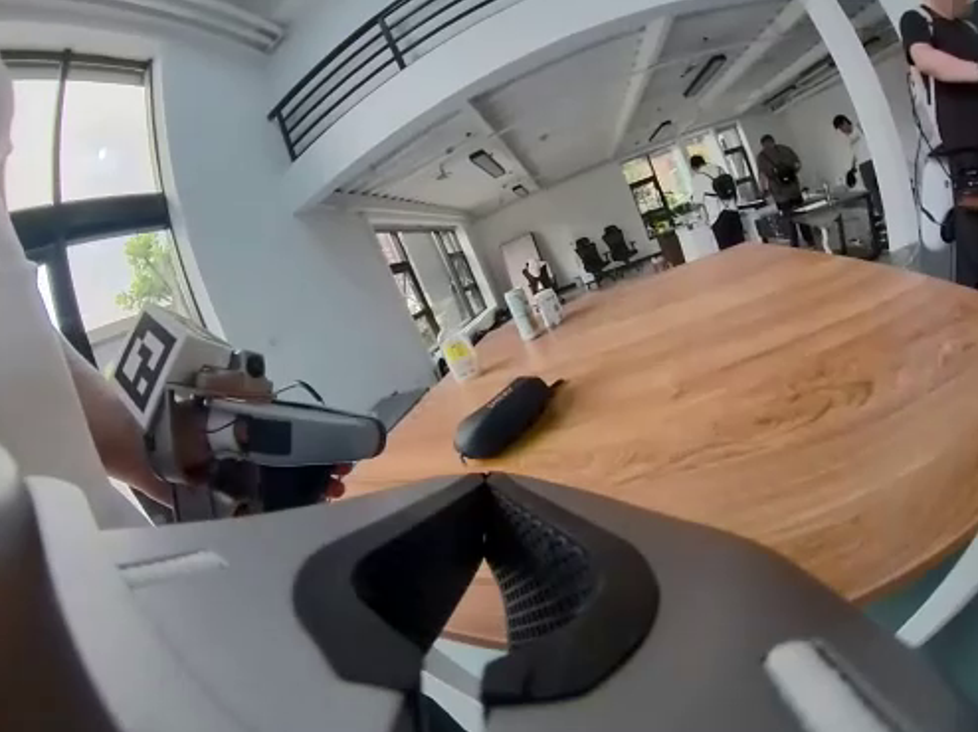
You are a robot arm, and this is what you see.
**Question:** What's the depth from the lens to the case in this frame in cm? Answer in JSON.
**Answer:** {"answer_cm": 37.8}

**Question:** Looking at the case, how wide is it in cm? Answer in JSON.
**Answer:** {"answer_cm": 6.3}

